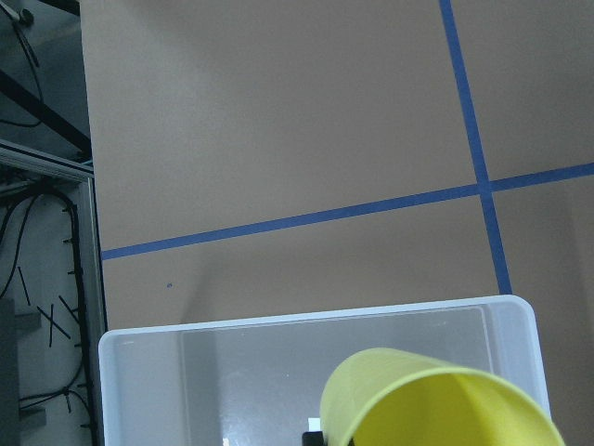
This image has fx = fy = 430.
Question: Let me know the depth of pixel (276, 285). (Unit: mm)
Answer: 418mm

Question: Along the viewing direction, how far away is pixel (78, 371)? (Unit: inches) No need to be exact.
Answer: 51in

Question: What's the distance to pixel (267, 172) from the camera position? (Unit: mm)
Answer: 430mm

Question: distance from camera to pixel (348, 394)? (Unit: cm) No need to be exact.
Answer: 19cm

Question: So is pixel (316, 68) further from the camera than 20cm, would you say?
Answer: Yes

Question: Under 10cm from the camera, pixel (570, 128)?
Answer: No

